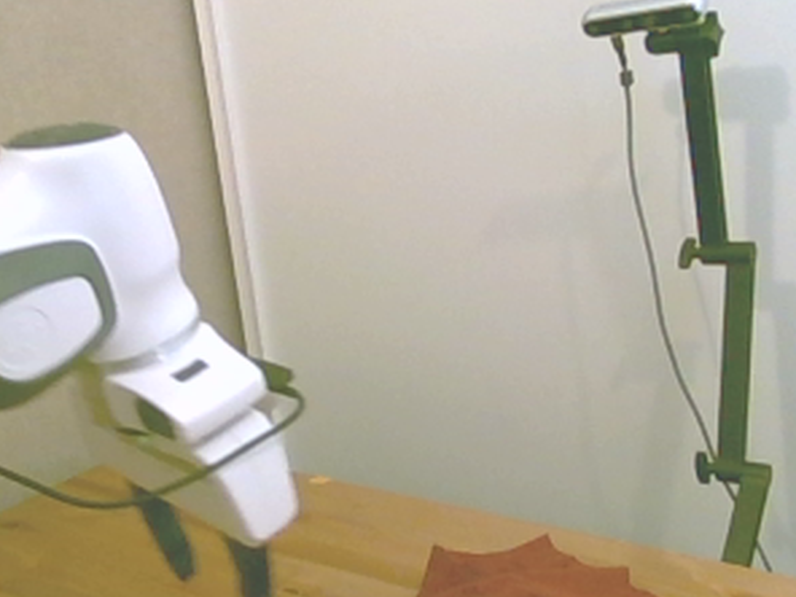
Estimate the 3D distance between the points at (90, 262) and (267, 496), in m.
0.174
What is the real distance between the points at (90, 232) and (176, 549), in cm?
28.7
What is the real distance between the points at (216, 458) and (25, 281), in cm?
15.0
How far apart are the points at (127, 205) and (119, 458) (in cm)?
20.9
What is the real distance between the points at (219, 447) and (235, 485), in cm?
2.4
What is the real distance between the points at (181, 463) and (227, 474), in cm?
5.7
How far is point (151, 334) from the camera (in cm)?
61.6
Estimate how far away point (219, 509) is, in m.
0.637
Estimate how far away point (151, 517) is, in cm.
74.7
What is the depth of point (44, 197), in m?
0.563
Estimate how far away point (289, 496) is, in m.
0.634
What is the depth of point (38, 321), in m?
0.548
